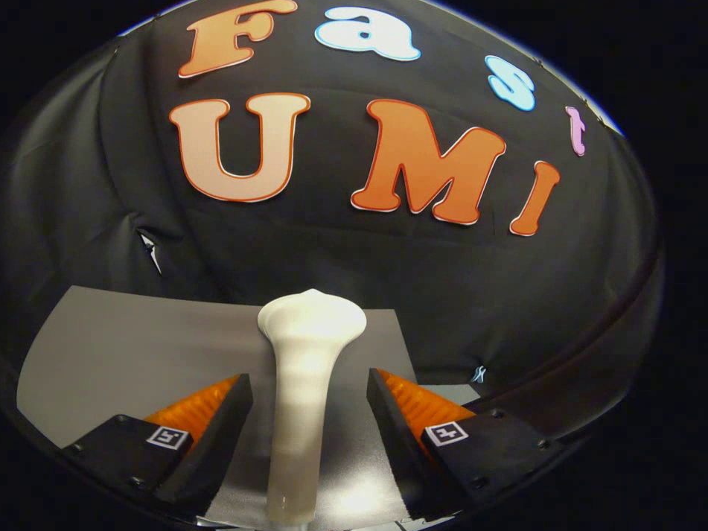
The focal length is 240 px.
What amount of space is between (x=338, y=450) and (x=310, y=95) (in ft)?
2.21

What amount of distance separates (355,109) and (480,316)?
0.98m

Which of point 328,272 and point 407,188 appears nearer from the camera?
point 407,188

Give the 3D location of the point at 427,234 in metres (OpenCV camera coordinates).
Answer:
(0.219, -0.105, 0.692)

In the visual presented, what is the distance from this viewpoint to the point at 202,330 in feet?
0.73

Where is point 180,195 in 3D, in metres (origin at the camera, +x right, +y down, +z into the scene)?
(-0.486, -0.243, 0.546)

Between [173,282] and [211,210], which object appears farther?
[173,282]

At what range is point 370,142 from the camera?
506 mm

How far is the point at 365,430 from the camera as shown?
0.18m

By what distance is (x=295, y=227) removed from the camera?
65.1 cm

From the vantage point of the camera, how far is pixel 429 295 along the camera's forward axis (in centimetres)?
84.1

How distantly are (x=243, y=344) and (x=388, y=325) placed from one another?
0.18 meters

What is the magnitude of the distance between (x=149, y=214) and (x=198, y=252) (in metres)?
0.24

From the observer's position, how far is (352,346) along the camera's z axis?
25.7 cm

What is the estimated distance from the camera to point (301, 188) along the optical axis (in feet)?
1.88

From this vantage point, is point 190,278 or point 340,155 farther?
point 190,278

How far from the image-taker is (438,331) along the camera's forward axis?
0.96 m
